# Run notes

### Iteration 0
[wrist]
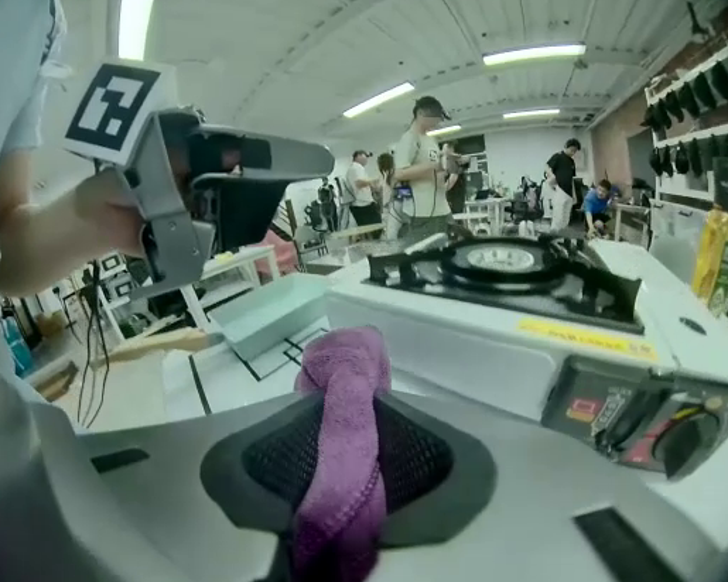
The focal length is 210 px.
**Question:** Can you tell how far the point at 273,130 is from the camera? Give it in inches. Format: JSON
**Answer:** {"answer_in": 142.4}

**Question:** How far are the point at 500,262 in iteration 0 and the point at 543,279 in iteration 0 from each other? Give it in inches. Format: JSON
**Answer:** {"answer_in": 2.1}


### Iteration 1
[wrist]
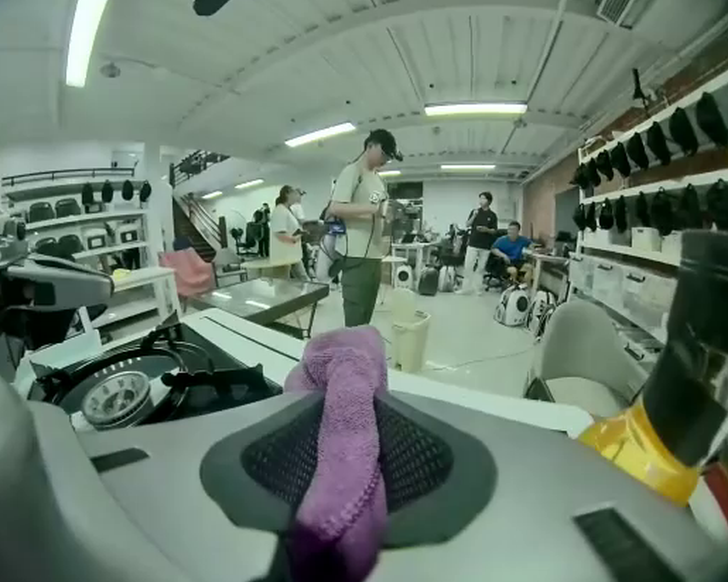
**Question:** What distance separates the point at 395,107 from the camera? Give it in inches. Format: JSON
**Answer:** {"answer_in": 105.3}

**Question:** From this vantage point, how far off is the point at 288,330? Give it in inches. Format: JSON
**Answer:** {"answer_in": 54.7}

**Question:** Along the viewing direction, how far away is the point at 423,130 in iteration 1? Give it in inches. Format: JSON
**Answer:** {"answer_in": 131.7}

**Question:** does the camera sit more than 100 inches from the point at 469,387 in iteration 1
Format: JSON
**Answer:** {"answer": false}

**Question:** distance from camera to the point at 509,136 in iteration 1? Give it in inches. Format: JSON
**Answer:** {"answer_in": 119.6}

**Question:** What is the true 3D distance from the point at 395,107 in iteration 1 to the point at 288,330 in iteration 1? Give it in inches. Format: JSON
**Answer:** {"answer_in": 138.5}

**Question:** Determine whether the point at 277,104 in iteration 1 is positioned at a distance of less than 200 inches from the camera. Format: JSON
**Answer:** {"answer": true}

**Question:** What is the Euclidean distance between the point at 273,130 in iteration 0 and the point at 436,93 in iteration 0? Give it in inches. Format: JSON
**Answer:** {"answer_in": 132.4}

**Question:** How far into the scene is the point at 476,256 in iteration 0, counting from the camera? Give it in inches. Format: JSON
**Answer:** {"answer_in": 8.5}

